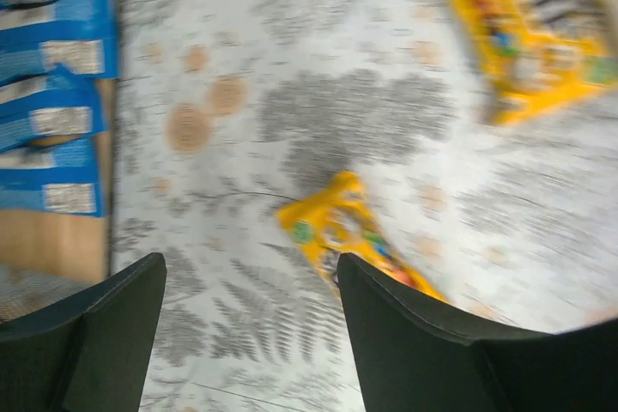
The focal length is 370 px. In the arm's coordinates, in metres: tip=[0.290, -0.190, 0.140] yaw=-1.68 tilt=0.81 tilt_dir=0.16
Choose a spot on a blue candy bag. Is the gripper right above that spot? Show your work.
Blue candy bag: pixel (40, 179)
Going straight down, the gripper lands at: (299, 221)
Error right in the image ≈ -0.213 m
Error up in the image ≈ 0.029 m
Image right, in the arm's axes = (cos(yaw), sin(yaw)) = (cos(-1.68), sin(-1.68)) = (-0.109, -0.994)
Image up, in the arm's axes = (-sin(yaw), cos(yaw)) = (0.994, -0.109)
Move = error right · image right + error up · image up = -0.213 · (-0.109, -0.994) + 0.029 · (0.994, -0.109) = (0.052, 0.209) m
Target = tip + move = (0.290, -0.190) + (0.052, 0.209) = (0.342, 0.019) m
Length of the move = √(0.052² + 0.209²) = 0.215 m
Lined up (within 0.02 m)? 0.215 ≥ 0.02, so no
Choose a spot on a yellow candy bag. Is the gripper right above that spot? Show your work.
Yellow candy bag: pixel (328, 222)
Going straight down, the gripper lands at: (299, 221)
Error right in the image ≈ 0.020 m
Error up in the image ≈ 0.000 m
Image right, in the arm's axes = (cos(yaw), sin(yaw)) = (cos(-1.68), sin(-1.68)) = (-0.109, -0.994)
Image up, in the arm's axes = (-sin(yaw), cos(yaw)) = (0.994, -0.109)
Move = error right · image right + error up · image up = 0.020 · (-0.109, -0.994) + 0.000 · (0.994, -0.109) = (-0.002, -0.020) m
Target = tip + move = (0.290, -0.190) + (-0.002, -0.020) = (0.288, -0.210) m
Length of the move = √((-0.002)² + (-0.020)²) = 0.02010 m
Lined up (within 0.02 m)? 0.02010 ≥ 0.02, so no
